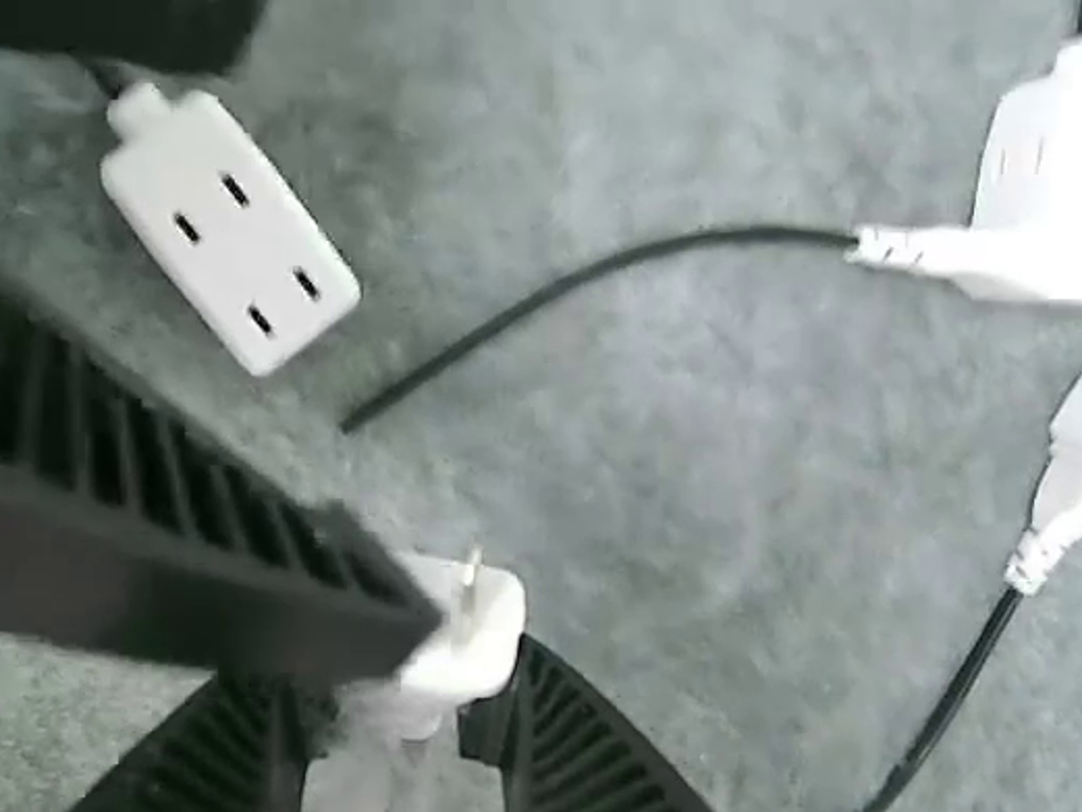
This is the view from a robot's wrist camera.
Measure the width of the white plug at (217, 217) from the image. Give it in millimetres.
30mm

